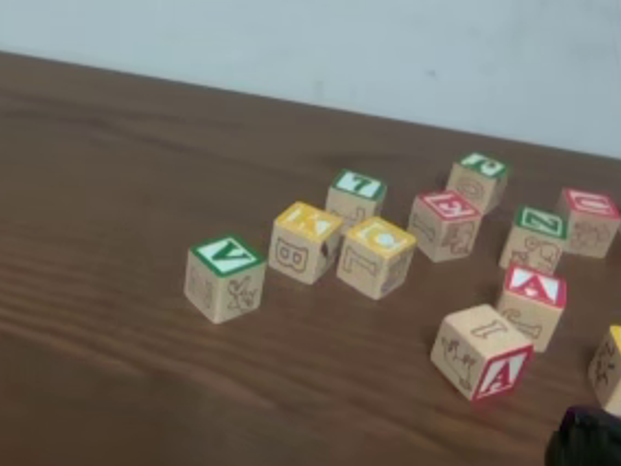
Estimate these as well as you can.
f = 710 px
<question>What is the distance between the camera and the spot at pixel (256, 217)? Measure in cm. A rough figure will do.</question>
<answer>46 centimetres</answer>
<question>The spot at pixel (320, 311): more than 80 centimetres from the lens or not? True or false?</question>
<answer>false</answer>
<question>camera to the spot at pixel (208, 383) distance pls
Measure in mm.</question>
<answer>331 millimetres</answer>
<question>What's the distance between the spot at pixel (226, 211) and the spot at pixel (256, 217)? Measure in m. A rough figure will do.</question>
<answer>0.02 metres</answer>
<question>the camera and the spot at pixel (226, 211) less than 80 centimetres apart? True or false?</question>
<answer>true</answer>
